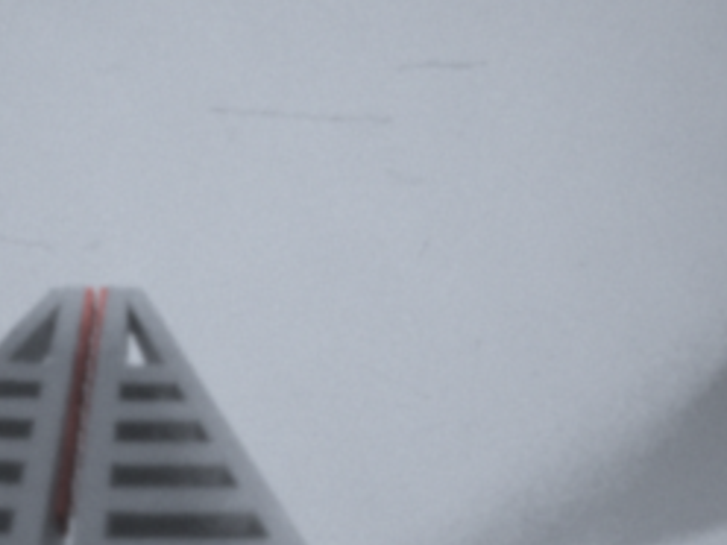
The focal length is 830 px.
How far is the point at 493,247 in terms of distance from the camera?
0.580 ft

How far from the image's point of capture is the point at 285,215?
0.158 metres

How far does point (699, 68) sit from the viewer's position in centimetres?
14.6

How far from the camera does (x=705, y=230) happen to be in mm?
185
